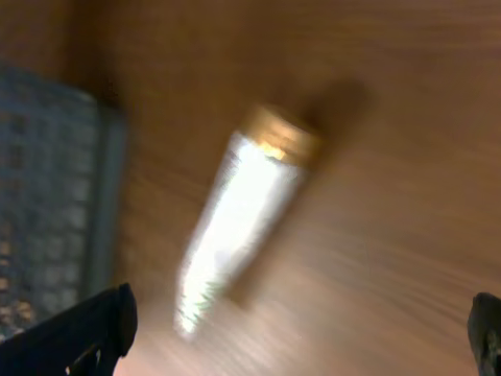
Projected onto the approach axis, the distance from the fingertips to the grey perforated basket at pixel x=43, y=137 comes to 0.297 meters.
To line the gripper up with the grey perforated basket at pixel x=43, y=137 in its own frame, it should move 0.288 meters left and 0.036 meters down.
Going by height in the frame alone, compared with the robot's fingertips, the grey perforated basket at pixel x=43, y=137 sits higher.
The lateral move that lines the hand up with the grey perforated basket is 0.288 meters left.
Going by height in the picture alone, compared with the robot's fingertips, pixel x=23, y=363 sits lower.
